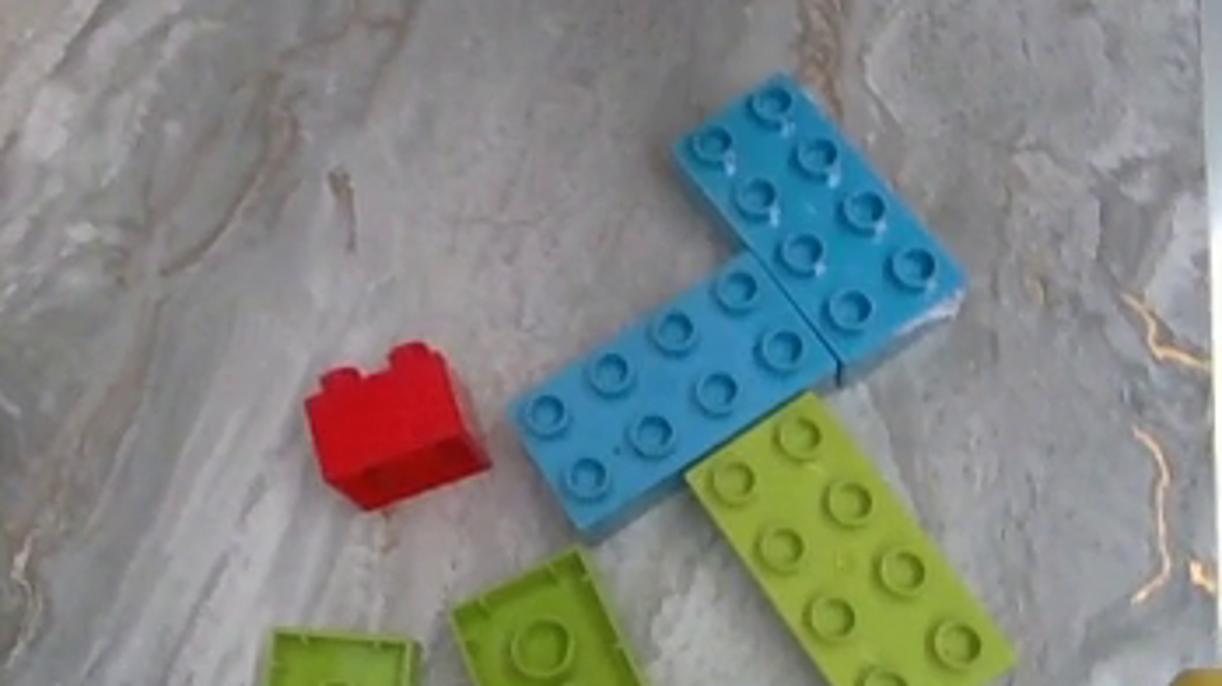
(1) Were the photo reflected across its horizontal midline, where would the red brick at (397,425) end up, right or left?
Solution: left
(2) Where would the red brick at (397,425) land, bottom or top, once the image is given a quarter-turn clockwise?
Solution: top
